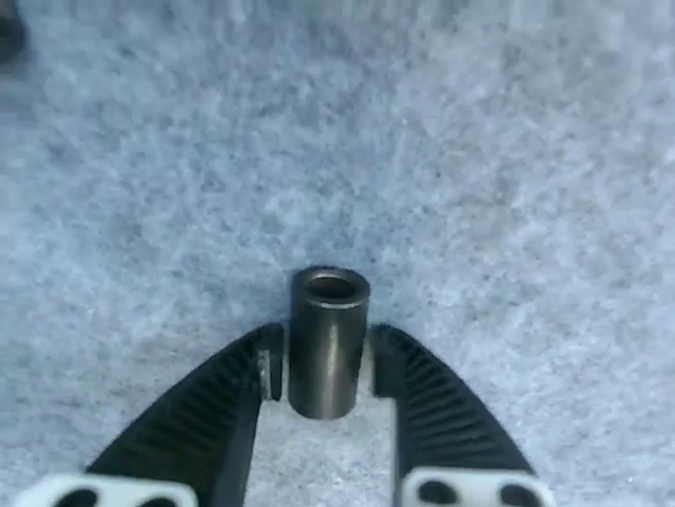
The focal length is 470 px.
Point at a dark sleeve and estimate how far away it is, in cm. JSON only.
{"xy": [329, 316], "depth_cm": 10.5}
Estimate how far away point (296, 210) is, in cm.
10.9
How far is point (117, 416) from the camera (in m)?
0.140
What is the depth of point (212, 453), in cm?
8.4
